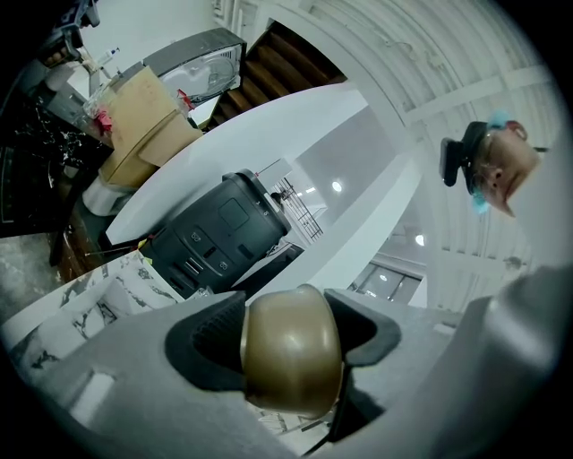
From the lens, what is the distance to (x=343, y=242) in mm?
608

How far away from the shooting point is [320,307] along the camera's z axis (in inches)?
3.71

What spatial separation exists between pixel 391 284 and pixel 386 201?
6.393 m

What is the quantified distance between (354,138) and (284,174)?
3548 mm

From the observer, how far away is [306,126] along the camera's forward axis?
1306 millimetres

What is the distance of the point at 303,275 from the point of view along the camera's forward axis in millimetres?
603

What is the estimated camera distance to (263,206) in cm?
78.8

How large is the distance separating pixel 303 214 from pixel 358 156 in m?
3.668

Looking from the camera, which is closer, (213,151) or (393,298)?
(213,151)

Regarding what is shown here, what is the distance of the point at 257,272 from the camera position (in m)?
1.207

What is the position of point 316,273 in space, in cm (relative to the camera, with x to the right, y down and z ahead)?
(13.1, 20.0, 55.3)

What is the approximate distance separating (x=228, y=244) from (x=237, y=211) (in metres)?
0.200

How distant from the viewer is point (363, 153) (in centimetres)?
390.9

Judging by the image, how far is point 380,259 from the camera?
574.3 cm

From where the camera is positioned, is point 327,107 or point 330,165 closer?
point 327,107

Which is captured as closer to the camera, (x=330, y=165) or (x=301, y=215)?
(x=330, y=165)

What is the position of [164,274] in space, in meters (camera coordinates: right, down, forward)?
(-0.722, 0.283, 0.618)

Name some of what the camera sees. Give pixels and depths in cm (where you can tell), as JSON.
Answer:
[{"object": "dark grey machine", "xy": [220, 236], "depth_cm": 72.1}, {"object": "brown bowl", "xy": [292, 353]}]
